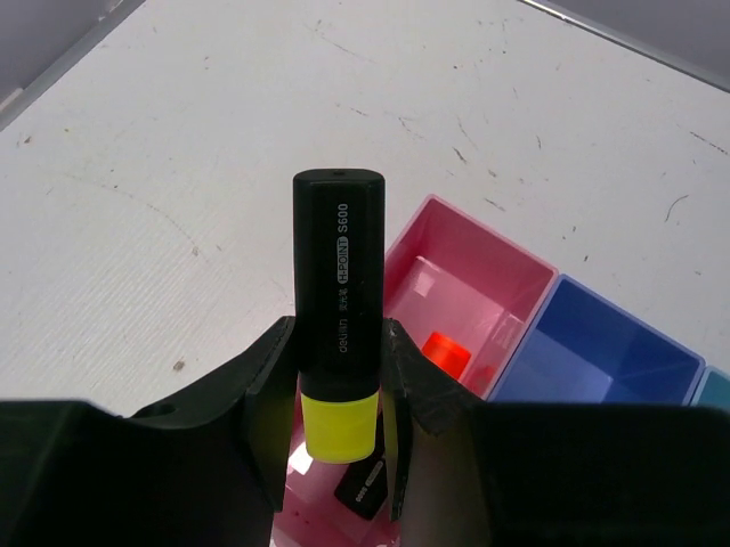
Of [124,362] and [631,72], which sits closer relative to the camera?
[124,362]

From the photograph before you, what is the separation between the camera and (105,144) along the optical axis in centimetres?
31.9

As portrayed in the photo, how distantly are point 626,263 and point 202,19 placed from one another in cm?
37.0

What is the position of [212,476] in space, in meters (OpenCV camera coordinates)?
(-0.022, 0.030, 0.068)

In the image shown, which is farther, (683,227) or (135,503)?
(683,227)

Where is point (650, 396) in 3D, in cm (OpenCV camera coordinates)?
(14.8, 5.9, 22.2)

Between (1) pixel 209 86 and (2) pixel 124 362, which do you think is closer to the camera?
(2) pixel 124 362

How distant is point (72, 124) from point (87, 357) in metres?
0.176

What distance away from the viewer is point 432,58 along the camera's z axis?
1.146 feet

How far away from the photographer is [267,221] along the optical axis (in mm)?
299

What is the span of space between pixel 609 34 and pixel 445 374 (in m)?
0.405

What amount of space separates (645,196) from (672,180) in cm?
2.6

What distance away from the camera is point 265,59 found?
0.346m

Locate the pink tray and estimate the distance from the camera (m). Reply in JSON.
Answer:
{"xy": [485, 256], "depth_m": 0.242}

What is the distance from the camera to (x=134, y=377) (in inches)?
10.39

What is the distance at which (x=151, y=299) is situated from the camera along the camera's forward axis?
280 millimetres

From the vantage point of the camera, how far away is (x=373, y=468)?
23.3 centimetres

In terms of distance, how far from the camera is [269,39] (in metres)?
0.354
